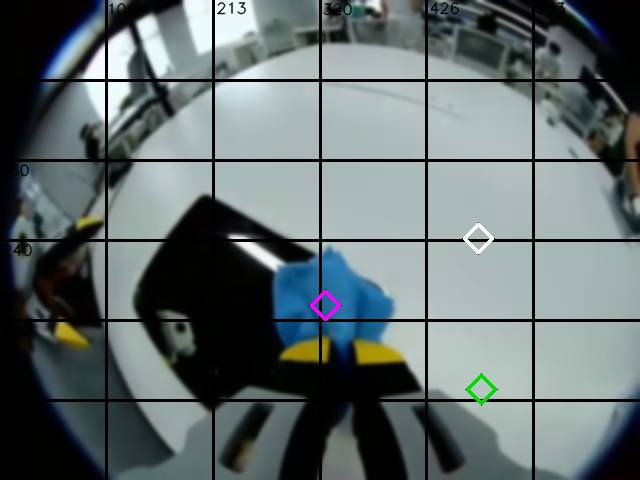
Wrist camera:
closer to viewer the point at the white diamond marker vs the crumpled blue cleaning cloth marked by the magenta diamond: The crumpled blue cleaning cloth marked by the magenta diamond
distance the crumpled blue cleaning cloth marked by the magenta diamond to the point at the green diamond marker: 143 millimeters
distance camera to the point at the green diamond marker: 104 millimeters
